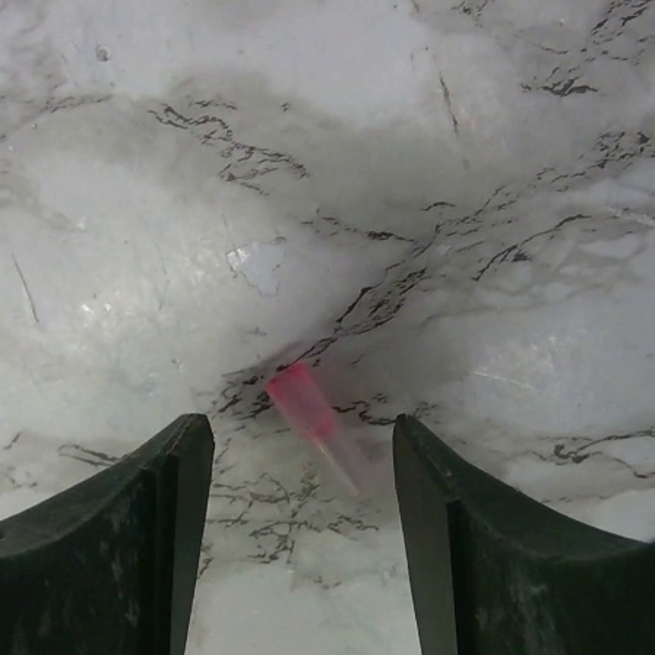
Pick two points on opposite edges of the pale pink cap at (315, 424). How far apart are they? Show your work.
True span ≈ 4.3 cm
Endpoints: (281, 370), (359, 492)
Span in pixels = sqrt((359 - 281)^2 + (492 - 370)^2) = 145 px
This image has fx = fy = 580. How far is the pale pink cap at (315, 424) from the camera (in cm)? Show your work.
Distance = focal length * true span / span in pixels = 580 * 4.3 / 145 = 17.2 cm
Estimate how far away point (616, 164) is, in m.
0.138
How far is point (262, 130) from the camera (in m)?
0.144
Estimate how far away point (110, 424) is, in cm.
17.2
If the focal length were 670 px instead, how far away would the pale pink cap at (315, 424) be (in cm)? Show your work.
Distance = focal length * true span / span in pixels = 670 * 4.3 / 145 = 19.9 cm
